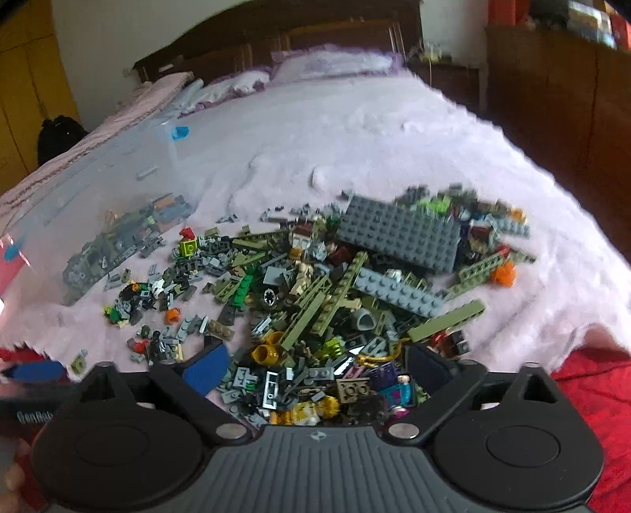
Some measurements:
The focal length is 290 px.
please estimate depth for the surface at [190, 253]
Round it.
The surface at [190, 253] sits about 27 centimetres away.

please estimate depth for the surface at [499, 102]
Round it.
The surface at [499, 102] sits about 131 centimetres away.

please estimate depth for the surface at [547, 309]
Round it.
The surface at [547, 309] sits about 17 centimetres away.

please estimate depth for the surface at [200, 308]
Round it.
The surface at [200, 308] sits about 22 centimetres away.

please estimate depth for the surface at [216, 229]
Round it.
The surface at [216, 229] sits about 29 centimetres away.

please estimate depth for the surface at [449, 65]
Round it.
The surface at [449, 65] sits about 124 centimetres away.

